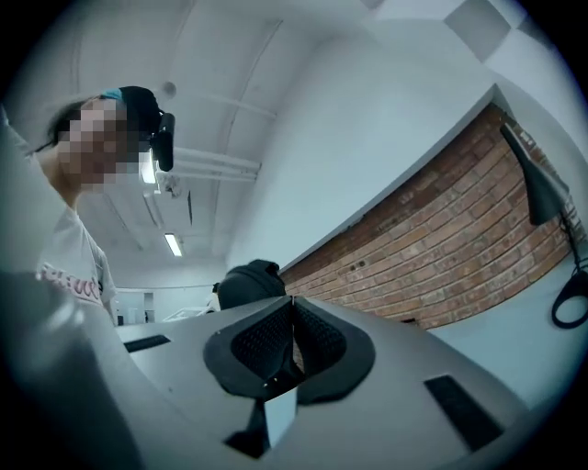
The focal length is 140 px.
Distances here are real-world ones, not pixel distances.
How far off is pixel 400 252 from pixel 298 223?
76.5 centimetres

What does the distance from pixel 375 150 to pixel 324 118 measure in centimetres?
56.9

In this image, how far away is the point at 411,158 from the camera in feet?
1.46

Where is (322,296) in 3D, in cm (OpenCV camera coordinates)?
(22.9, 52.7, 102.8)

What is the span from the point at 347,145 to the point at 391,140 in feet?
0.91

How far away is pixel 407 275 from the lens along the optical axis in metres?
0.55

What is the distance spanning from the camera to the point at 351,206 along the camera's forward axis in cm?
72.4

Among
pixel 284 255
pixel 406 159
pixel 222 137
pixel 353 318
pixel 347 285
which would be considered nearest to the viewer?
pixel 353 318

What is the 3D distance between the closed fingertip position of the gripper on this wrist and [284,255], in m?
1.23

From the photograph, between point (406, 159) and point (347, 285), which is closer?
point (406, 159)

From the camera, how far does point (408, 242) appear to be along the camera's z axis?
0.56 meters

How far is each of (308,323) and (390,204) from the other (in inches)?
30.09

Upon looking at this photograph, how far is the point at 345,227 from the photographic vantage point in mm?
821

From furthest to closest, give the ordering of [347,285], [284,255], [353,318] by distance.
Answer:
1. [284,255]
2. [347,285]
3. [353,318]

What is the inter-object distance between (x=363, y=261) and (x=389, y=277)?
17.6 centimetres

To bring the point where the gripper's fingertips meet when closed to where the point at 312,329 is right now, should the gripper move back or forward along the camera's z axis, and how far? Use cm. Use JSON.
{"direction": "back", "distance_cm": 2.4}

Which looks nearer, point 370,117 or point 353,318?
point 353,318

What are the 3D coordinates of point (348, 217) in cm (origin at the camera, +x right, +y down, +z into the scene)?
(30.4, -7.6, 74.2)

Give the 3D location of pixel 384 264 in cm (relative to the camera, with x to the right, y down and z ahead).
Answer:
(48.3, 18.3, 65.6)

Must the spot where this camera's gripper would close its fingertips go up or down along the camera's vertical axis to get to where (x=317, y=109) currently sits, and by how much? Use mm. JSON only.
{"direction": "up", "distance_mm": 1086}

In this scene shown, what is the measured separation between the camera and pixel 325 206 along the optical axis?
89.3 cm

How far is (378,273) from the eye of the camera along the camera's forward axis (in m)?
0.68

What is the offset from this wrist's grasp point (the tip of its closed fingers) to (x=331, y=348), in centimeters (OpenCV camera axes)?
(2.9, 1.7, -4.0)

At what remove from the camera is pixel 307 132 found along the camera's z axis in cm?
106.8

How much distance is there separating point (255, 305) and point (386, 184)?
0.70 metres

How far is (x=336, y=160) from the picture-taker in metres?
0.81

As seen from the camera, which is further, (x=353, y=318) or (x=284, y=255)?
(x=284, y=255)
